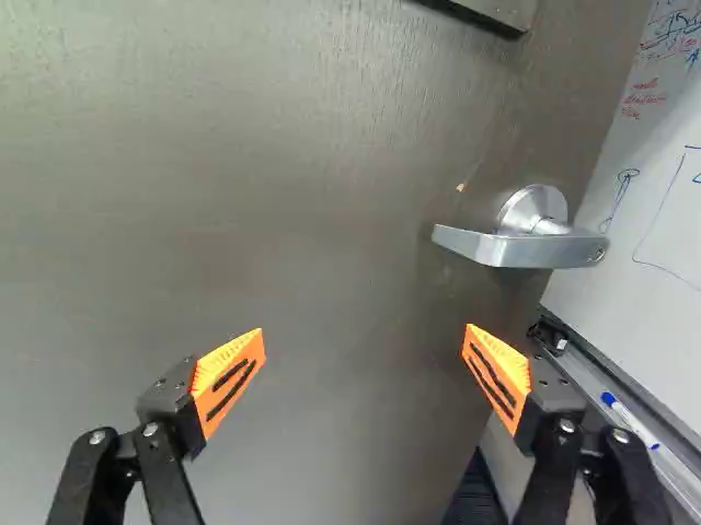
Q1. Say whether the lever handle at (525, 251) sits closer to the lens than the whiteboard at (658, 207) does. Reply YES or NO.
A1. YES.

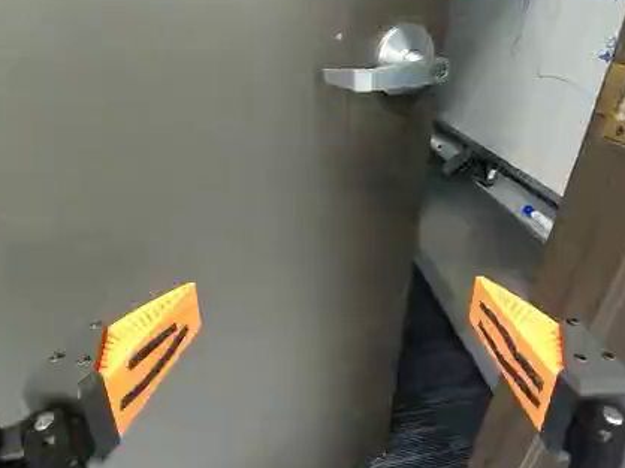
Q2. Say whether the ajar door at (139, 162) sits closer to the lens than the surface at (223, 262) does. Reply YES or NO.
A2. YES.

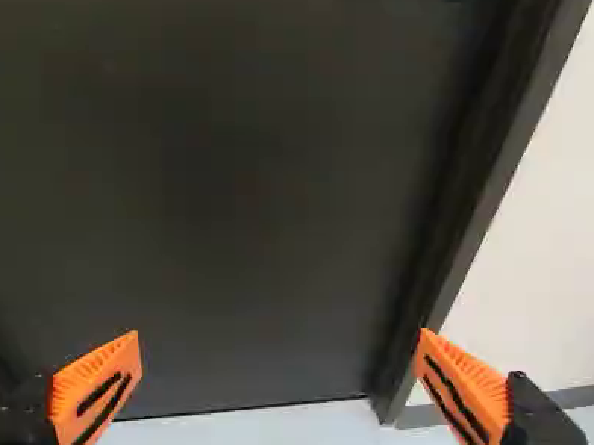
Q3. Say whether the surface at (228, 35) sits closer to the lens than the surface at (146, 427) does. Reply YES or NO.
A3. YES.

